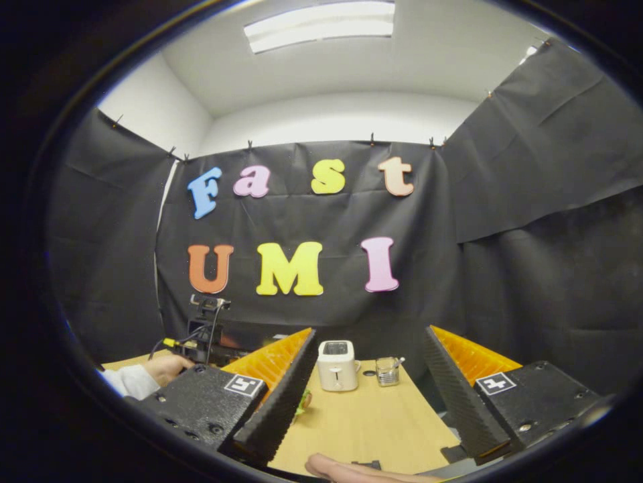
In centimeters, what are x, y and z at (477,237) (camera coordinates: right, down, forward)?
(71.4, -2.4, 80.8)

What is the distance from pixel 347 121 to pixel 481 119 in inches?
46.76

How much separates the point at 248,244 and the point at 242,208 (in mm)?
252

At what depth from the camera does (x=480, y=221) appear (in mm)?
782

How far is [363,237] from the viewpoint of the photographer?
1.082 meters

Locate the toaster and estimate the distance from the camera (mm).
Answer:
(338, 365), 564 mm

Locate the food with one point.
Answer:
(304, 401)

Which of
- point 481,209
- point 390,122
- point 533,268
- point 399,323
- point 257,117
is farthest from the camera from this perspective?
point 257,117

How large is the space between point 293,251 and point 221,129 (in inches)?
75.68

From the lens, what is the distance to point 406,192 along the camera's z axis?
43.30 inches

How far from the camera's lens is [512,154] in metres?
0.517

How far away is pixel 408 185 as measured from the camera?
111.2cm

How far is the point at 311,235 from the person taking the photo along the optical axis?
3.726ft

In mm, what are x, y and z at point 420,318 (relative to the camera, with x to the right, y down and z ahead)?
(474, 439, 918)

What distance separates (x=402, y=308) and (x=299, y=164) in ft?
3.580

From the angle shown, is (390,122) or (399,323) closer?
(399,323)

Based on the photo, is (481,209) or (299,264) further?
(299,264)

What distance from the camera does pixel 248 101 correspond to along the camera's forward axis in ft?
6.171

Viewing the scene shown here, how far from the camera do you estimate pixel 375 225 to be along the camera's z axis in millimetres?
1090
